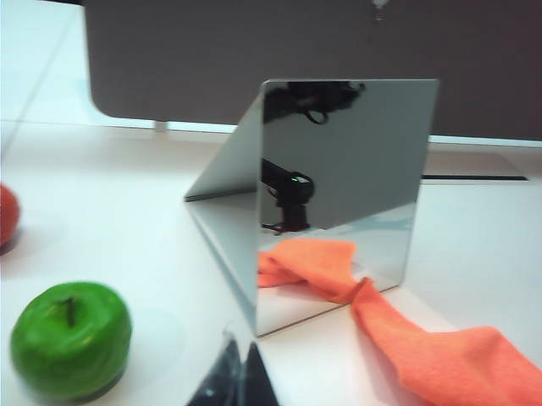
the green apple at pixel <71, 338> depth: 26 cm.
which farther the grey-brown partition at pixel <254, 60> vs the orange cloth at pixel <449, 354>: The grey-brown partition.
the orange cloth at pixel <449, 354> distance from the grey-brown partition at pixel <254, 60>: 47 cm.
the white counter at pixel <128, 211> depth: 46 cm.
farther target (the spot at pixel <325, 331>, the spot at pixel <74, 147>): The spot at pixel <74, 147>.
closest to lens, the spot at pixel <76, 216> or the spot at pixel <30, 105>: The spot at pixel <76, 216>.
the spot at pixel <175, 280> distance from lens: 40 cm.
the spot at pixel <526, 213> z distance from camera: 65 cm.
